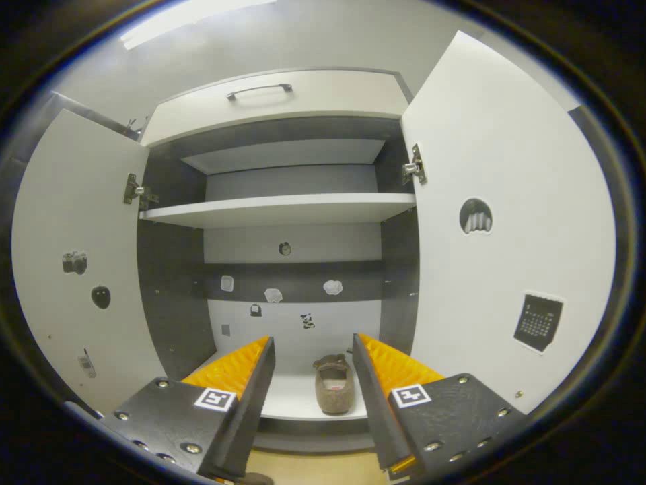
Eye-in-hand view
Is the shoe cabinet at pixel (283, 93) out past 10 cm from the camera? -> yes
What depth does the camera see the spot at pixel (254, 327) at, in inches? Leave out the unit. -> 21.6
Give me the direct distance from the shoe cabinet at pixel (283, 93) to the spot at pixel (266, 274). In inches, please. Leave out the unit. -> 18.8
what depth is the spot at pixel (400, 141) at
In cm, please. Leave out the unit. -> 33.9
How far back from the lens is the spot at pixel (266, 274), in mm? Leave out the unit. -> 557
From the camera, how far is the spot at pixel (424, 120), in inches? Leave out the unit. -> 8.5
